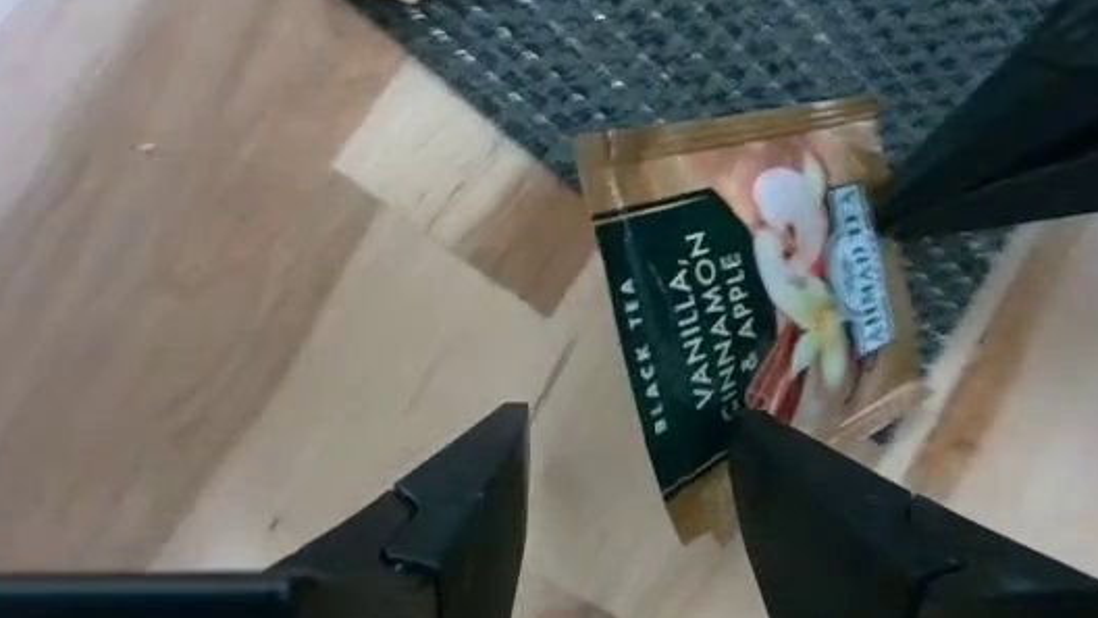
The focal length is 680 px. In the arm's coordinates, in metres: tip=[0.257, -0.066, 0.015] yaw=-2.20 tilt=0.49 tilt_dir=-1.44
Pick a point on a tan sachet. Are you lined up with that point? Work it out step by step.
Tan sachet: at (755, 279)
Where the gripper would land: (638, 439)
Gap right in the image ≈ 0.023 m
Gap up in the image ≈ 0.028 m
Image right, in the arm's axes = (cos(yaw), sin(yaw)) = (cos(-2.20), sin(-2.20)) = (-0.589, -0.808)
Image up, in the arm's axes = (-sin(yaw), cos(yaw)) = (0.808, -0.589)
Move = gap right × image right + gap up × image up = 0.023 × (-0.589, -0.808) + 0.028 × (0.808, -0.589) = (0.009, -0.035) m
New position = tip + move = (0.257, -0.066) + (0.009, -0.035) = (0.266, -0.101) m
Length of the move = √(0.009² + (-0.035)²) = 0.036 m
Lined up (within 0.02 m)? 0.036 ≥ 0.02, so no
